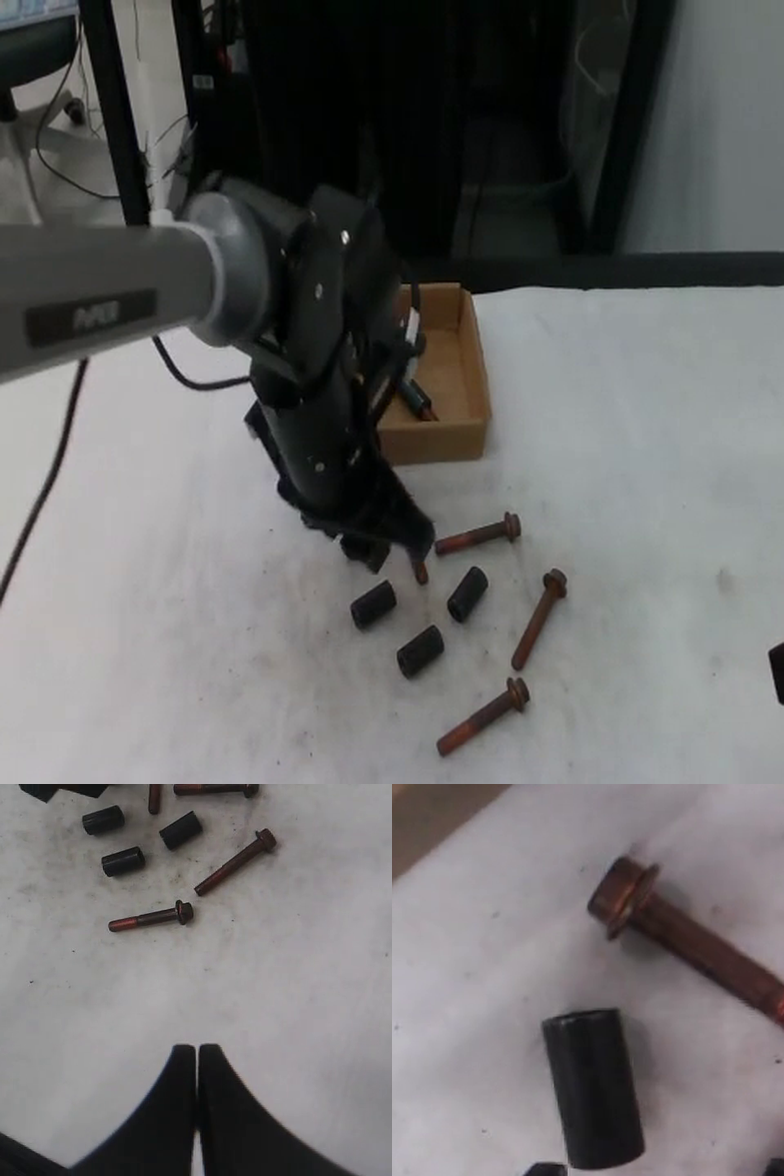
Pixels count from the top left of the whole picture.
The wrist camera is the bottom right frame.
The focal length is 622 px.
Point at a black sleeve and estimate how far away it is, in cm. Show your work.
Position in the image: (593, 1085)
Edges: (579, 1012), (610, 1167)
Span in pixels = √((610 - 579)² + (1167 - 1012)²) = 158 px
Actual span ≈ 3.5 cm
Distance from the camera = focal length · actual span / span in pixels = 622 · 3.5 / 158 = 13.8 cm
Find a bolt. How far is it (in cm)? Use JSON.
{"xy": [730, 962], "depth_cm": 14.3}
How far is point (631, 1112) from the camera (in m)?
0.141
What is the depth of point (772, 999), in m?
0.144
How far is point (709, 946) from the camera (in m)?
0.142
